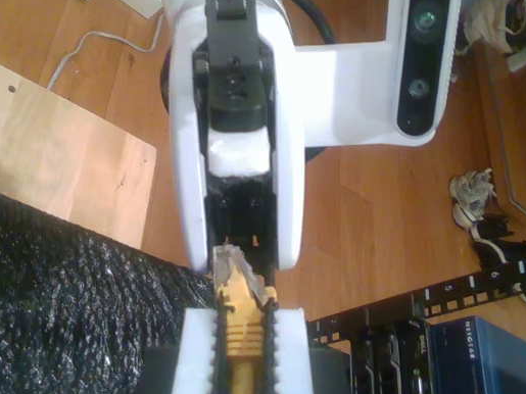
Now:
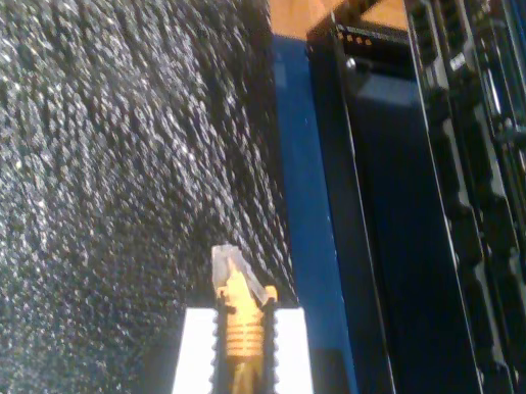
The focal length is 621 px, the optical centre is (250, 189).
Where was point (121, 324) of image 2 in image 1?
out of view
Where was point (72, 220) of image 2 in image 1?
out of view
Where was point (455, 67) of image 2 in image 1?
out of view
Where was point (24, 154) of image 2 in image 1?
out of view
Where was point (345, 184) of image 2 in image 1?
out of view
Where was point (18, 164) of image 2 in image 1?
out of view
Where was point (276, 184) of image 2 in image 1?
out of view
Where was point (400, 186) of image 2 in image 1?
out of view
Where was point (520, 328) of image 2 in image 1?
out of view
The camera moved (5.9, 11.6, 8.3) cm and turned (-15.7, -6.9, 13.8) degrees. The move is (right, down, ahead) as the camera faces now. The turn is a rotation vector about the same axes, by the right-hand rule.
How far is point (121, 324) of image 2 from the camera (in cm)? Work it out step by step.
Match in image 1: out of view, so can't triangulate
Estimated depth: about 41.4 cm
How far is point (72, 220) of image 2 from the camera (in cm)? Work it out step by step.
Match in image 1: out of view, so can't triangulate
Estimated depth: about 41.5 cm
